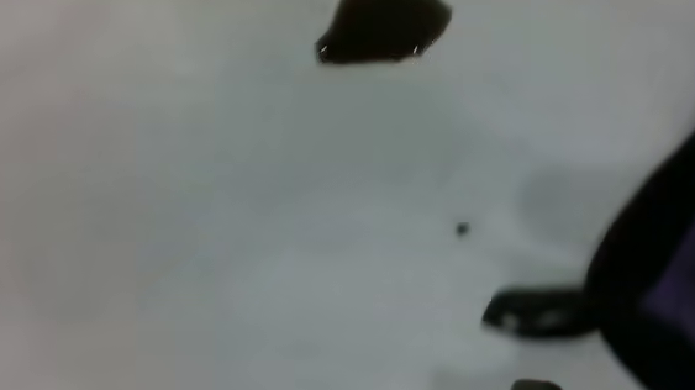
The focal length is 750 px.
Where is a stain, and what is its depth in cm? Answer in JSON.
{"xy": [388, 19], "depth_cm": 27.8}
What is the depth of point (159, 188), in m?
0.292
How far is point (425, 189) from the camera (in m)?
0.272
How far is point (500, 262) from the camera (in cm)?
26.5
